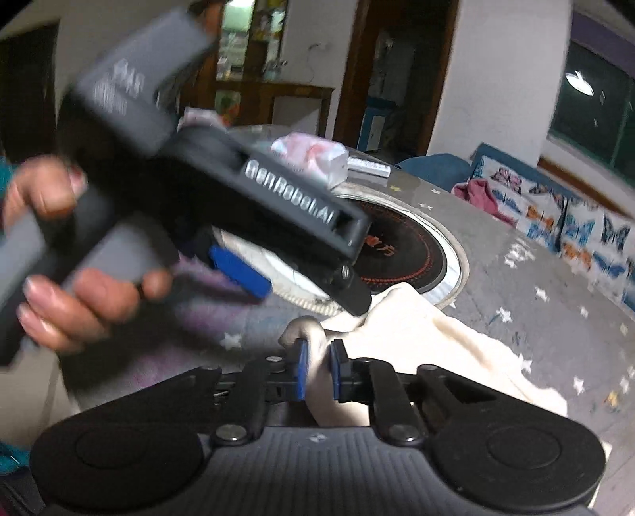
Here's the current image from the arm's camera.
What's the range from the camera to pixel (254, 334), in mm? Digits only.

221

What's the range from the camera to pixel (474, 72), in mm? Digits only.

1425

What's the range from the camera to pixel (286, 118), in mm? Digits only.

2562

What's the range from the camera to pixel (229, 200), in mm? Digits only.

96

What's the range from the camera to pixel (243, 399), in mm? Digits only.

69

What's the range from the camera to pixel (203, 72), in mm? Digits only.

3168

